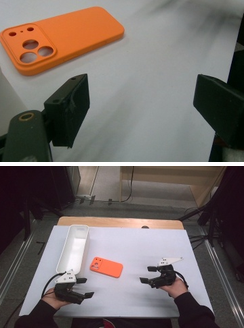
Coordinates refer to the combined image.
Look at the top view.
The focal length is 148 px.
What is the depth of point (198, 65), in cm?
23.2
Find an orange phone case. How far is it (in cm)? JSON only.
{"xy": [59, 36], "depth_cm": 19.3}
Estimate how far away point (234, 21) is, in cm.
33.0
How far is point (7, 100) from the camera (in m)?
0.072
